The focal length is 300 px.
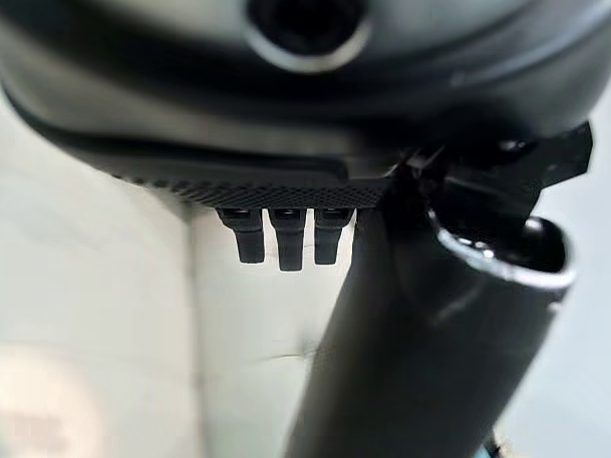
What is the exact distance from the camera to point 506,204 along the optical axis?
69mm

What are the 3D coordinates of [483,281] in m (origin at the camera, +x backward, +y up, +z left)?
(-0.062, -0.011, -0.037)

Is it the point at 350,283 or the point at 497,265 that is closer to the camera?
the point at 497,265

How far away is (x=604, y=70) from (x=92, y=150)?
0.317ft

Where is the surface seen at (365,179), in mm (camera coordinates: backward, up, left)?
(-71, 12, -14)

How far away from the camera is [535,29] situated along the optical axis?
0.044 meters

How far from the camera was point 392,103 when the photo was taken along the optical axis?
53 millimetres

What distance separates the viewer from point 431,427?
0.078 metres

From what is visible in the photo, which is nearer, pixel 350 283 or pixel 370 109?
pixel 370 109

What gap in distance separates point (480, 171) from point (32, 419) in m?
0.398

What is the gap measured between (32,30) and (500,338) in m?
0.101

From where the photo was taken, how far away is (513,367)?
0.068m

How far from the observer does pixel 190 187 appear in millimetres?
74

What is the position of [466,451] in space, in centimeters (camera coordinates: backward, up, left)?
(-8.4, -6.5, -4.7)

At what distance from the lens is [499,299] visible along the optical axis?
0.063 m

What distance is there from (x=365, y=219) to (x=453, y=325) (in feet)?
0.111

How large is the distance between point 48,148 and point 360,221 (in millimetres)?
489

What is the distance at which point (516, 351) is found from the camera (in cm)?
6.6

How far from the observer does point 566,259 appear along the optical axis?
63 mm
